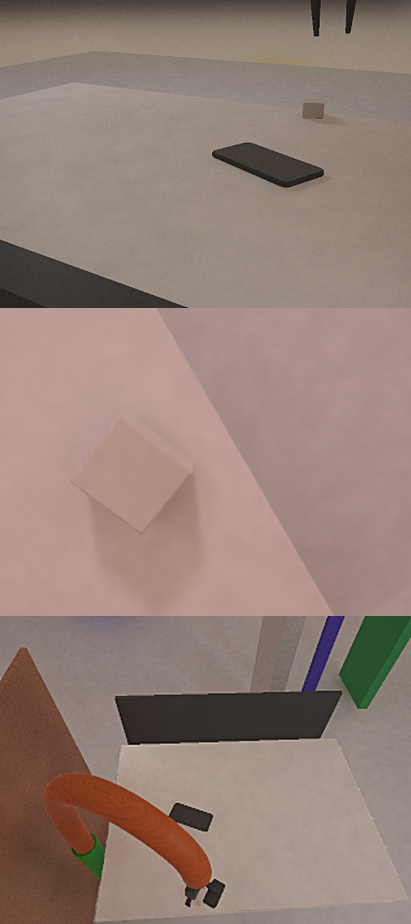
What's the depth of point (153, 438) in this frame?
202 mm
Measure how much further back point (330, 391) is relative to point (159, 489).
643 mm
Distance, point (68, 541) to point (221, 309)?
665 mm
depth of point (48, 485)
226 mm
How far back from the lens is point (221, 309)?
810 mm
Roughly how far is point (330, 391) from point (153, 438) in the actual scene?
697 mm
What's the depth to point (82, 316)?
213 mm
